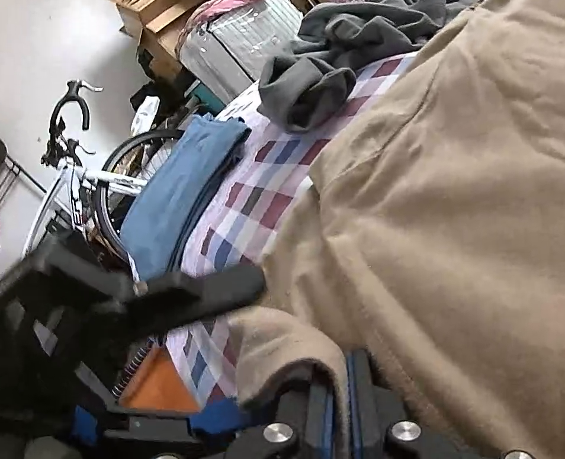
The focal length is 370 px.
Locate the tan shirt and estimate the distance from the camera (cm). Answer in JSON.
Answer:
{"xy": [552, 222], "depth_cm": 8.5}

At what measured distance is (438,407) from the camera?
83 millimetres

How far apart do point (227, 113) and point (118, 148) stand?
92.5 cm

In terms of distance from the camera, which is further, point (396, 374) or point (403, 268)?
point (403, 268)

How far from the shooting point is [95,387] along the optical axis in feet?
0.546

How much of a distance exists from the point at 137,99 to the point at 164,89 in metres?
0.157

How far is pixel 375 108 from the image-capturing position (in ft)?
0.622

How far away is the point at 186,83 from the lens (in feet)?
5.299

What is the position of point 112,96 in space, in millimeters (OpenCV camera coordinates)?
(-931, -725, 1723)

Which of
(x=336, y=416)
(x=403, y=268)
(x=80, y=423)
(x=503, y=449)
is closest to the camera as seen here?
(x=503, y=449)

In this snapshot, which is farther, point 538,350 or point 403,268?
point 403,268

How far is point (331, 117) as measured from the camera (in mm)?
265

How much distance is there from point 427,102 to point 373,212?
0.228ft

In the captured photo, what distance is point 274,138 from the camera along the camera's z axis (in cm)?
33.5

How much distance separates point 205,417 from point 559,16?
265mm

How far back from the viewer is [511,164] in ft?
0.351

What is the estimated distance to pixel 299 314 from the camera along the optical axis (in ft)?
0.482

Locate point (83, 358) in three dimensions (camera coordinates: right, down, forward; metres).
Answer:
(-0.078, 0.046, 0.118)
